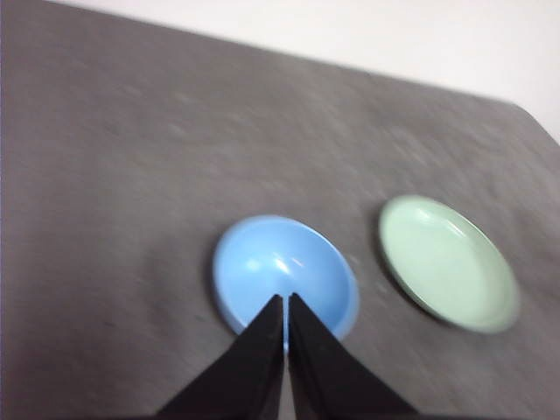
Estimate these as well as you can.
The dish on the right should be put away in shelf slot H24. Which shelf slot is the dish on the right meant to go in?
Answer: It should go in shelf slot H24.
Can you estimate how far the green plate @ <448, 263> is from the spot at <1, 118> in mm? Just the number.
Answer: 555
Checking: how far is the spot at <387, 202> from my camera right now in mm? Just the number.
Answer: 579
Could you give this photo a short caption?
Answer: Two dishes on a dark tabletop
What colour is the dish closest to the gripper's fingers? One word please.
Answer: Blue
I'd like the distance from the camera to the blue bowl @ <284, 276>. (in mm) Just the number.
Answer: 409
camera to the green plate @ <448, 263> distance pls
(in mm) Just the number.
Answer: 536
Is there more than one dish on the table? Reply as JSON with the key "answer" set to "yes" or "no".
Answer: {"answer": "yes"}
